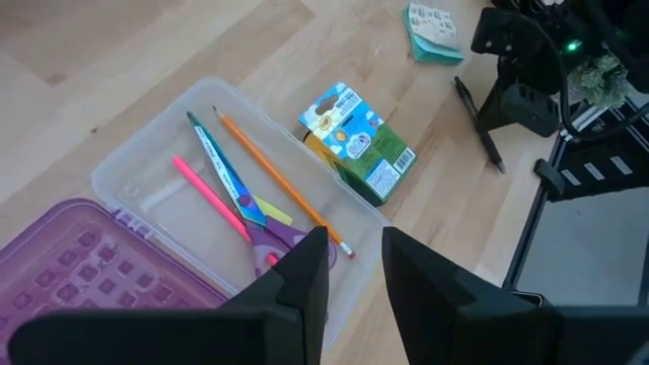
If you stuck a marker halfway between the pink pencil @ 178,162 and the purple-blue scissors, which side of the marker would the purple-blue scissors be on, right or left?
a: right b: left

a

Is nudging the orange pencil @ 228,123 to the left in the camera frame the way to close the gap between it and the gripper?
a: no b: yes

a

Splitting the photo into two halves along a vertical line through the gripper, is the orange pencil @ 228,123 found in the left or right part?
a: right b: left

b

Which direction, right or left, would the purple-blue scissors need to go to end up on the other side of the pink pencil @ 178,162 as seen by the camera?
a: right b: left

b

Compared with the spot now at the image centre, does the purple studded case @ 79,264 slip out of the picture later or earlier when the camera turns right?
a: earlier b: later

a

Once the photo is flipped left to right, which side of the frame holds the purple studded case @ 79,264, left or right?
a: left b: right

b

